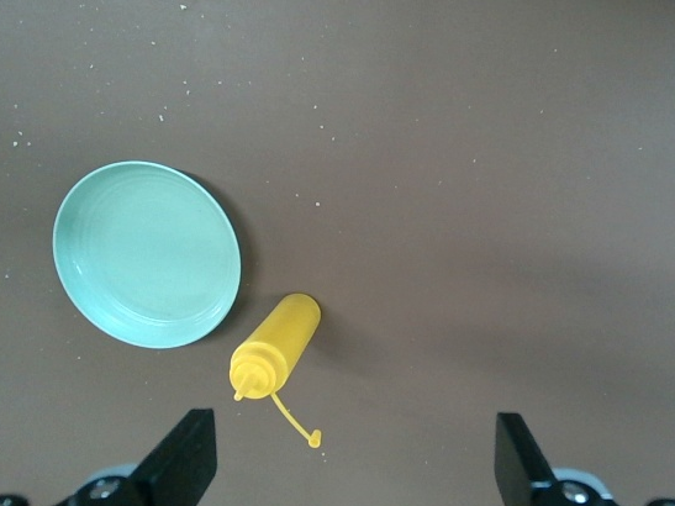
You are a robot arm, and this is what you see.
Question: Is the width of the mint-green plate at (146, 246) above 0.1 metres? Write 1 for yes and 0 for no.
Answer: 1

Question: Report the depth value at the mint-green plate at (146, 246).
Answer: 50.5 centimetres.

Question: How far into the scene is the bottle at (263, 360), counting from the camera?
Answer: The depth is 37.5 centimetres.

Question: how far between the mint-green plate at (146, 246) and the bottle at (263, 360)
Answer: Close to 22.6 centimetres.

